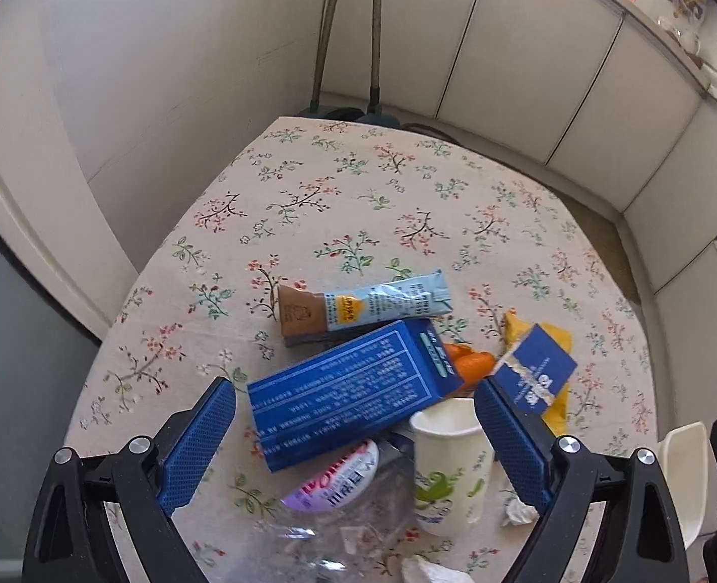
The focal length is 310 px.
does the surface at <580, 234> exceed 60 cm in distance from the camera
No
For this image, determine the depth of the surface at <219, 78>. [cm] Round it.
40 cm
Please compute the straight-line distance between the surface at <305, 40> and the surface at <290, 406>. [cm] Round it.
84 cm
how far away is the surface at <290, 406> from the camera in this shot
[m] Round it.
0.17 m
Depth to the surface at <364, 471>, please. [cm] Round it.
15 cm
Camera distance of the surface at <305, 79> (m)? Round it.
0.71 m
